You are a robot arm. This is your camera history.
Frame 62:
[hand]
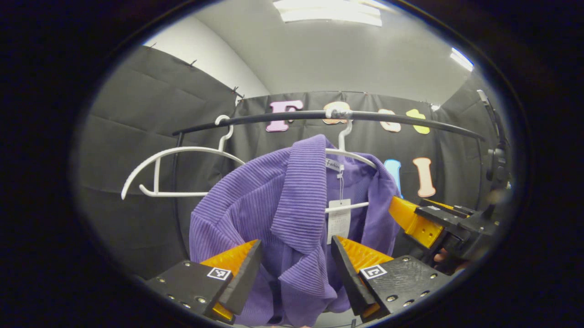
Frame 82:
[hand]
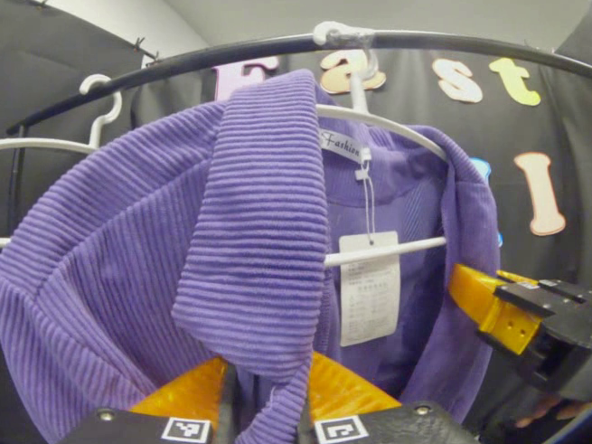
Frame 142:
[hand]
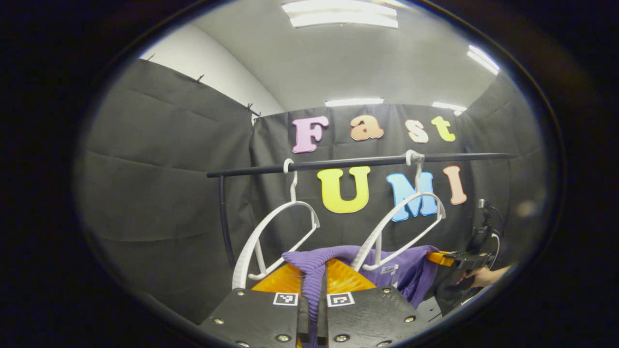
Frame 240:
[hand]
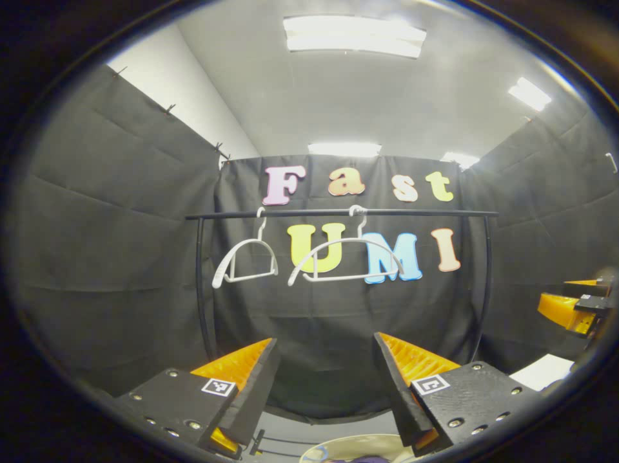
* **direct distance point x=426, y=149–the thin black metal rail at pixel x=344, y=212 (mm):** 2838
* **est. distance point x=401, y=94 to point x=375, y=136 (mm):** 927
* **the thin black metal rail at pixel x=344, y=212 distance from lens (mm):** 531
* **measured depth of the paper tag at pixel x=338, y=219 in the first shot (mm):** 216
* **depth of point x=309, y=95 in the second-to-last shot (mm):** 2486
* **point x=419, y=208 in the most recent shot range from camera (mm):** 1217
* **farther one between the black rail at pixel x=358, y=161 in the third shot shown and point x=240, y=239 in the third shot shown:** point x=240, y=239 in the third shot shown
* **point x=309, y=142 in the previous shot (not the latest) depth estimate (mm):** 1115
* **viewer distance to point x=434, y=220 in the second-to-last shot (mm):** 658
